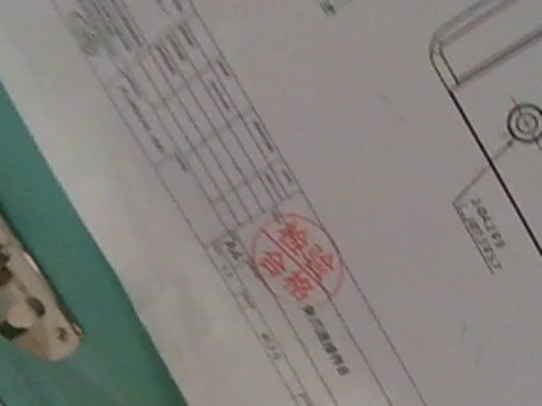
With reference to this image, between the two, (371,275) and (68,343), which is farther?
(68,343)

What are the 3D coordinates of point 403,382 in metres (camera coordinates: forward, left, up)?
(0.181, -0.033, -0.045)

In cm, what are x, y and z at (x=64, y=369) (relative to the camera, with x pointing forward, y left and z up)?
(25.7, 7.2, -5.8)

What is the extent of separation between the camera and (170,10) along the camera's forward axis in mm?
185

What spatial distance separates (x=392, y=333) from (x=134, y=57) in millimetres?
96

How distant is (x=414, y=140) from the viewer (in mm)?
160

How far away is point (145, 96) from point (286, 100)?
0.140 ft

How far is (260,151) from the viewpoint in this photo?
0.183 meters

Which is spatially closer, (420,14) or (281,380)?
(420,14)

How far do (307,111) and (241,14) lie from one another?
1.07 inches

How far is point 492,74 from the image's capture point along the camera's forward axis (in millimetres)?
147

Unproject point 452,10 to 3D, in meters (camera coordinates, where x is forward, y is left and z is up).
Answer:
(0.148, -0.036, 0.038)

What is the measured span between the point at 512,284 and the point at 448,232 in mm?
18

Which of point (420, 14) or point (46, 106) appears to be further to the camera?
point (46, 106)

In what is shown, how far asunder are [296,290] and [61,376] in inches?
4.48

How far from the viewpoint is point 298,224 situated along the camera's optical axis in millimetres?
183

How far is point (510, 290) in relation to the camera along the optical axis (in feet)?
0.518

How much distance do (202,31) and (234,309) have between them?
0.240 feet

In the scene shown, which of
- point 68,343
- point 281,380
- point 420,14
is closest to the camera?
point 420,14

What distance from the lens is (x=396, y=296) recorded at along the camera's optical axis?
0.570 feet

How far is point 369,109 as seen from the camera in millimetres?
164

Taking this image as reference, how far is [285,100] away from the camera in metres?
0.175

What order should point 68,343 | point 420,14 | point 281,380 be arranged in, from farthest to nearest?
point 68,343
point 281,380
point 420,14
